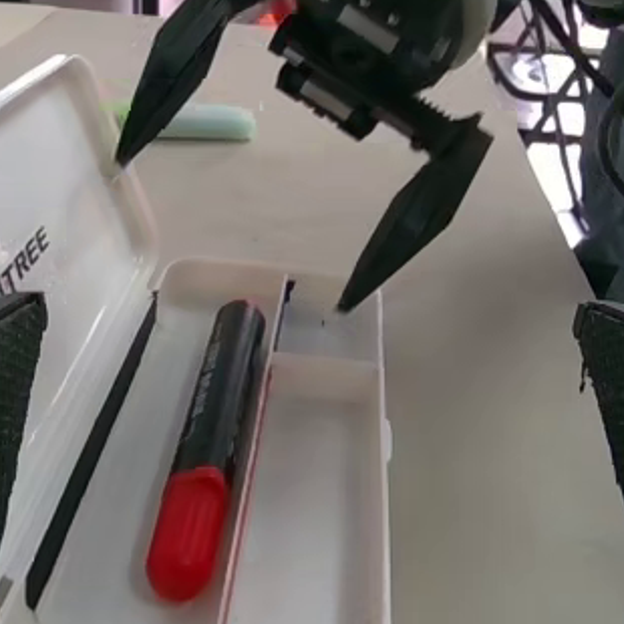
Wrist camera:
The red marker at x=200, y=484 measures 1.7 centimeters across.
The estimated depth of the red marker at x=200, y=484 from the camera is 21.4 centimeters.
